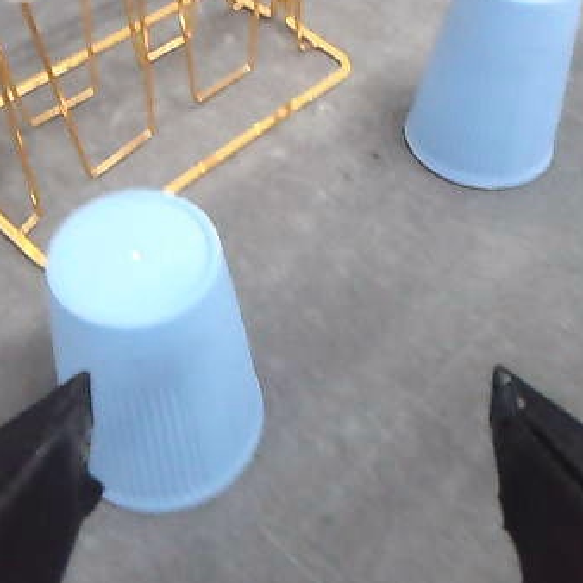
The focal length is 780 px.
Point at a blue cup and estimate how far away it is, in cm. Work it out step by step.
Location: (487, 109)
Edge pixels: (436, 50), (568, 75)
Size in the image = √((568 - 436)² + (75 - 50)²) = 134 px
Actual size ≈ 6.7 cm
Depth = focal length × actual size / size in the image = 780 × 6.7 / 134 = 39.0 cm
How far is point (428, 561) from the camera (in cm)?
30.0
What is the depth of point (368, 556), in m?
0.301
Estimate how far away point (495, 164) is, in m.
0.419
